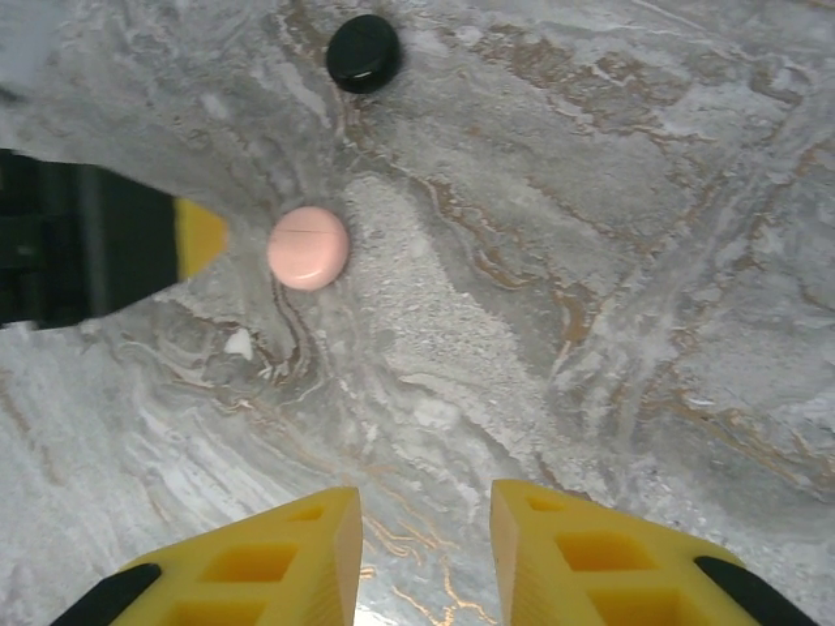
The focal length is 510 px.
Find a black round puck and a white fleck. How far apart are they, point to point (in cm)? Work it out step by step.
Black round puck: pixel (363, 51), depth: about 30.7 cm
White fleck: pixel (239, 344), depth: about 31.5 cm
Difference across the image: about 19.4 cm
Depth difference = 31.5 - 30.7 = 0.8 cm
Straight-line distance = sqrt(difference across the image^2 + depth difference^2) = sqrt(19.4^2 + 0.8^2) = 19.4 cm
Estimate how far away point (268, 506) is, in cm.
28.6
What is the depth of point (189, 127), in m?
0.37
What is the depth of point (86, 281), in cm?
19.5
